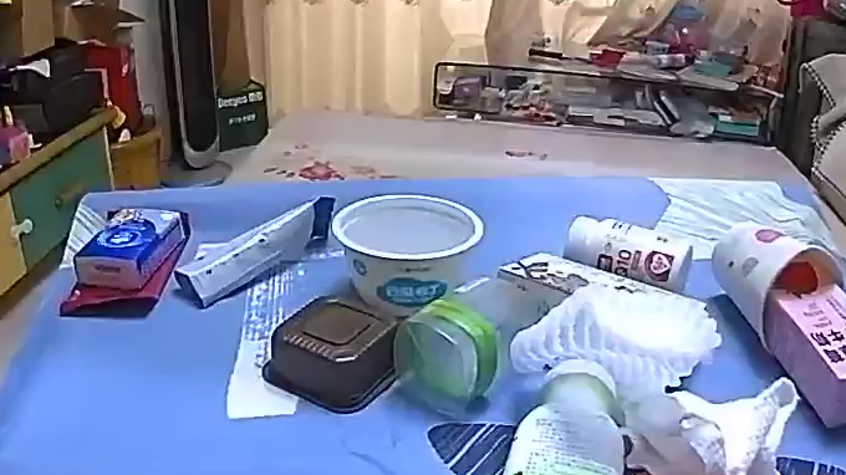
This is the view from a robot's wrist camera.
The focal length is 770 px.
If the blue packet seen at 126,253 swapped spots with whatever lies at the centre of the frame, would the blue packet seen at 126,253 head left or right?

right

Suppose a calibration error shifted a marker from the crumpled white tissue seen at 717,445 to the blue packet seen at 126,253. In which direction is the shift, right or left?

left

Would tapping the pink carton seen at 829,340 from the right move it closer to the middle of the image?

yes

